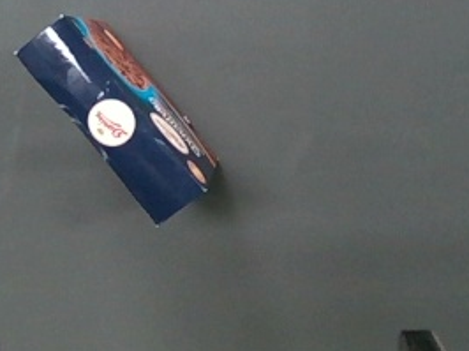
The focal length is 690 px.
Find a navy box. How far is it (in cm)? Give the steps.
Location: (80, 60)
Edge pixels: (51, 26), (195, 198)
Span in pixels = sqrt((195 - 51)**2 + (198 - 26)**2) = 224 px
Physical span ~ 15.4 cm
Depth = focal length * physical span / span in pixels = 690 * 15.4 / 224 = 47.4 cm
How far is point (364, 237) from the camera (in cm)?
59.4
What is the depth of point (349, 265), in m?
0.597
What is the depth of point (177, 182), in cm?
47.2
